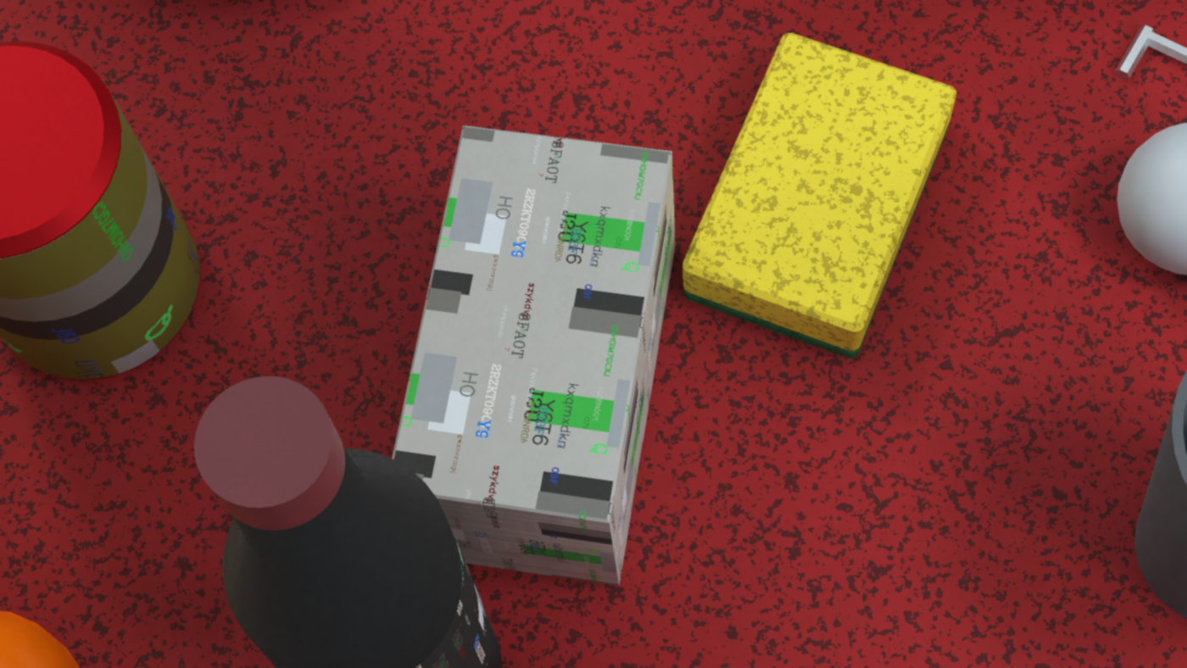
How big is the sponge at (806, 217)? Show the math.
Physical span ≈ 10.1 cm
Edges: (763, 327), (869, 60)
Span in the image = sqrt((869 - 763)^2 + (327 - 60)^2) = 287 px
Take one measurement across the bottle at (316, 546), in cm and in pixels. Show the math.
Physical span ≈ 5.8 cm
Edges: (224, 586), (436, 497)
Span in the image = sqrt((436 - 224)^2 + (586 - 497)^2) = 230 px
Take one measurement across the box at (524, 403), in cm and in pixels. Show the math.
Physical span ≈ 14.0 cm
Edges: (498, 567), (568, 138)
Span in the image = sqrt((568 - 498)^2 + (567 - 138)^2) = 435 px
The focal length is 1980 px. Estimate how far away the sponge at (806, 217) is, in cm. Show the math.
Depth = focal length * physical span / span in the image = 1980 * 10.1 / 287 = 69.7 cm
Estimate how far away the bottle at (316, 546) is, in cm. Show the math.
Depth = focal length * physical span / span in the image = 1980 * 5.8 / 230 = 49.9 cm
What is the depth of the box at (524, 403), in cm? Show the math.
Depth = focal length * physical span / span in the image = 1980 * 14.0 / 435 = 63.7 cm
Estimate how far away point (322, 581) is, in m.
0.47
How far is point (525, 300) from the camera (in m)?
0.61
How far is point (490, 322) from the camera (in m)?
0.61
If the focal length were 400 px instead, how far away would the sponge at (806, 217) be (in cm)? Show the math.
Depth = focal length * physical span / span in the image = 400 * 10.1 / 287 = 14.1 cm
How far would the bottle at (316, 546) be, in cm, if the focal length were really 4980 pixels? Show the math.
Depth = focal length * physical span / span in the image = 4980 * 5.8 / 230 = 125.6 cm
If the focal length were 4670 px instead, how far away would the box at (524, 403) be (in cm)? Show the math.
Depth = focal length * physical span / span in the image = 4670 * 14.0 / 435 = 150.3 cm
